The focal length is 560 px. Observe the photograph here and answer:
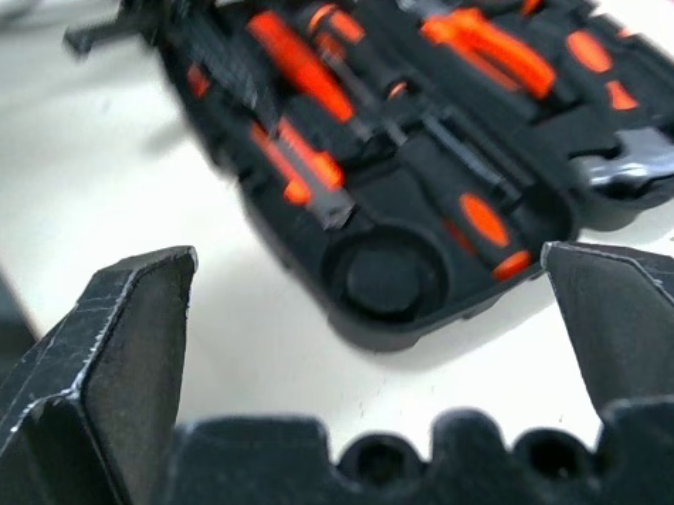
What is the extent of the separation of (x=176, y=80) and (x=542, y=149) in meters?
0.197

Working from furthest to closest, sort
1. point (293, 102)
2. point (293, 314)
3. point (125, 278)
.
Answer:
point (293, 102) > point (293, 314) > point (125, 278)

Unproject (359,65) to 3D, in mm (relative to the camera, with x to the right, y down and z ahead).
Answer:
(13, -106, 318)

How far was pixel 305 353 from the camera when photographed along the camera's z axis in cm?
24.0

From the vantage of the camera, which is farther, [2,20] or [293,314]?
[2,20]

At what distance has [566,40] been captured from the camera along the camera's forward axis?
34.1 centimetres

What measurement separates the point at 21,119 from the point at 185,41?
0.323 feet

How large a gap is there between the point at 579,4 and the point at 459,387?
0.913ft

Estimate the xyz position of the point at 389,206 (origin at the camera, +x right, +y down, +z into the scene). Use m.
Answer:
(0.025, -0.022, 0.263)

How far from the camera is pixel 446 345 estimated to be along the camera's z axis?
0.248 meters

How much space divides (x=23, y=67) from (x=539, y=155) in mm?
294

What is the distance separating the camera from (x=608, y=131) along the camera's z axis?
0.997ft

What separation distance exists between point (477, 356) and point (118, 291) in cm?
19.9

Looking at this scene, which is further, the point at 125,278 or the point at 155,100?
the point at 155,100

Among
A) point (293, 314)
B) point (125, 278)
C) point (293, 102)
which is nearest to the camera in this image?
point (125, 278)

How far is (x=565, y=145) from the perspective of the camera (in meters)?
0.295

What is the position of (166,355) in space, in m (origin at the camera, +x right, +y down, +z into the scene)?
(-0.026, 0.016, 0.086)

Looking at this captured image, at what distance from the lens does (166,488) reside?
2.14 inches

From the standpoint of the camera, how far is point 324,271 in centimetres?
24.3

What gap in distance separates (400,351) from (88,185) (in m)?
0.174

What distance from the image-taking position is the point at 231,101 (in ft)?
0.973

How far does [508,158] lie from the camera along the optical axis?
28.6 centimetres
